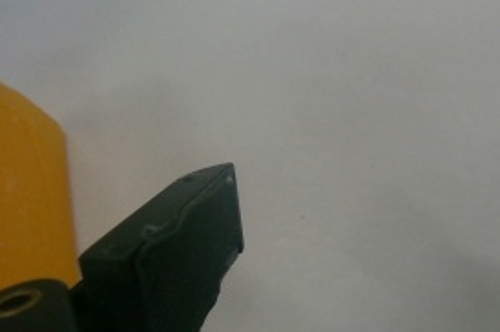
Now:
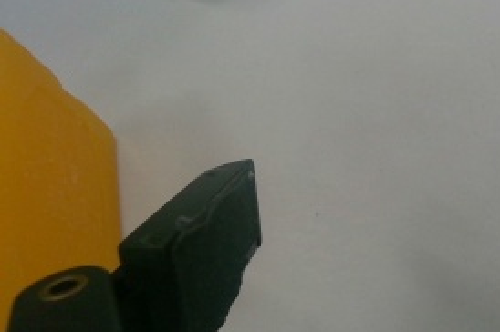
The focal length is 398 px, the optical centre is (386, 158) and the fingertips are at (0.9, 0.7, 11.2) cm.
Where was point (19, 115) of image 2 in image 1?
out of view
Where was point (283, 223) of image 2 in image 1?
[265, 227]
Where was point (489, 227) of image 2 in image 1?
[495, 226]
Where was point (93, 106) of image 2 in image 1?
[35, 97]
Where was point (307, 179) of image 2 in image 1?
[289, 176]
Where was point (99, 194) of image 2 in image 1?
[44, 201]
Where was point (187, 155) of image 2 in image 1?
[149, 150]
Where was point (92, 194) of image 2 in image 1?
[34, 202]
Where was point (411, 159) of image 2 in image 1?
[405, 152]
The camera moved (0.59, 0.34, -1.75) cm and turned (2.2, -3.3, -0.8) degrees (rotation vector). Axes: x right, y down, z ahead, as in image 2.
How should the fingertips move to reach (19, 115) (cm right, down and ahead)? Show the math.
In image 1: out of view, so can't triangulate
Depth by eye ≈ 12.1 cm
Right of the camera = (x - centre x) * depth / focal length = (19 - 386) * 12.1 / 398 = -11.2 cm
Down from the camera = (y - centre y) * depth / focal length = (115 - 158) * 12.1 / 398 = -1.3 cm
Offset = (right, down, depth) - fingertips = (-11.2, -1.3, 12.1) - (0.9, 0.7, 11.2) = (-12.1, -2.0, 0.9) cm
Is that point where the fingertips would close? no
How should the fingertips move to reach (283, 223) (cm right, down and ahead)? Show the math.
In image 1: (265, 227)
Lens distortion: small
Corrected for the turn = (265, 227) rotated by (-2.2, 3.3, 0.8) degrees = (288, 240)
Shift in y = 240 - 223 = 17 px
Pixels from centre = 240 - 158 = 82 px
Depth = (focal length * move down - pixels from centre * move ahead) / shift = (398 * 0.34 - 82 * (-1.75)) / 17 = (135.32 - (-143.5)) / 17 = 278.82 / 17 = 16.4 cm
Right of the camera = (x - centre x) * depth / focal length = (283 - 386) * 16.4 / 398 = -4.2 cm
Down from the camera = (y - centre y) * depth / focal length = (223 - 158) * 16.4 / 398 = 2.7 cm
Offset = (right, down, depth) - fingertips = (-4.2, 2.7, 16.4) - (0.9, 0.7, 11.2) = (-5.1, 2.0, 5.2) cm
Is that point where the fingertips would close? no
